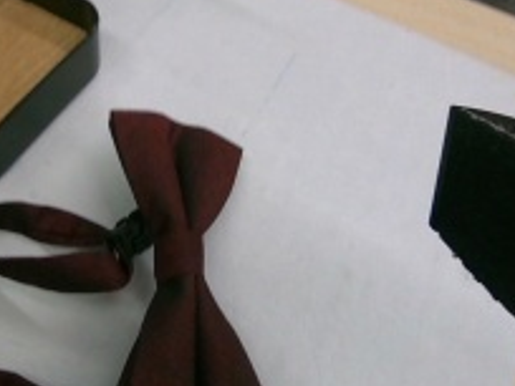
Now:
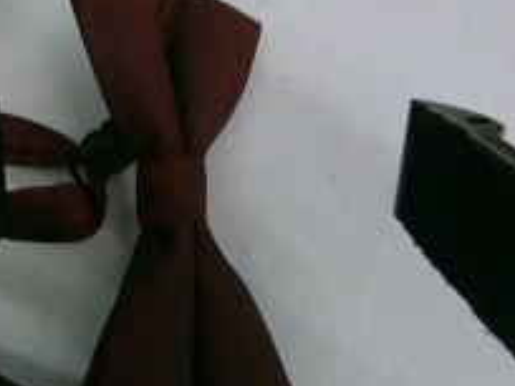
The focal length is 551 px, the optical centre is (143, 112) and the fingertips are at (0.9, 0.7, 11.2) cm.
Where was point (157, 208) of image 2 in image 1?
[170, 265]
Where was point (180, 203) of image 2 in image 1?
[185, 261]
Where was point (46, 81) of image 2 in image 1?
[89, 189]
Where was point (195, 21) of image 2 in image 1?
[195, 144]
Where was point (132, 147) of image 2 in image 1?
[151, 225]
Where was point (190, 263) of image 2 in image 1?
[193, 302]
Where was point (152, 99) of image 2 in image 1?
[166, 192]
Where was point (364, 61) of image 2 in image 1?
[320, 176]
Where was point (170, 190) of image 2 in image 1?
[178, 252]
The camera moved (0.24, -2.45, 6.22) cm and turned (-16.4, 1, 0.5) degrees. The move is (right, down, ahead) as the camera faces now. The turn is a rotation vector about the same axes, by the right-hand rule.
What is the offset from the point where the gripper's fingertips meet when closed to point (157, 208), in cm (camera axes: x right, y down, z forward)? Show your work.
Same point in image 1: (170, 265)
Lens distortion: small
Without the rotation = (170, 265) rotated by (16.4, -1, -0.5) degrees = (160, 103)
Shift in y = 103 − 208 = -105 px
Pixels from centre = 103 − 112 = -9 px
Depth = (focal length × move down − pixels from centre × move ahead) ÷ shift = (551 × (-2.45) − (-9) × 6.22) ÷ (-105) = (-1349.95 − (-55.98)) ÷ (-105) = -1293.97 ÷ (-105) = 12.3 cm
Right of the camera = (x − centre x) × depth ÷ focal length = (157 − 143) × 12.3 ÷ 551 = 0.3 cm
Down from the camera = (y − centre y) × depth ÷ focal length = (208 − 112) × 12.3 ÷ 551 = 2.1 cm
Offset = (right, down, depth) − fingertips = (0.3, 2.1, 12.3) − (0.9, 0.7, 11.2) = (-0.6, 1.4, 1.1) cm
Is that point where the fingertips would close? maybe
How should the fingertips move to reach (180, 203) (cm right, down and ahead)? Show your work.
Same point in image 1: (185, 261)
Lens distortion: small
Without the rotation = (185, 261) rotated by (16.4, -1, -0.5) degrees = (175, 99)
Shift in y = 99 − 203 = -104 px
Pixels from centre = 99 − 112 = -13 px
Depth = (focal length × move down − pixels from centre × move ahead) ÷ shift = (551 × (-2.45) − (-13) × 6.22) ÷ (-104) = (-1349.95 − (-80.86)) ÷ (-104) = -1269.09 ÷ (-104) = 12.2 cm
Right of the camera = (x − centre x) × depth ÷ focal length = (180 − 143) × 12.2 ÷ 551 = 0.8 cm
Down from the camera = (y − centre y) × depth ÷ focal length = (203 − 112) × 12.2 ÷ 551 = 2.0 cm
Offset = (right, down, depth) − fingertips = (0.8, 2.0, 12.2) − (0.9, 0.7, 11.2) = (-0.1, 1.3, 1.0) cm
Is that point where the fingertips would close? maybe
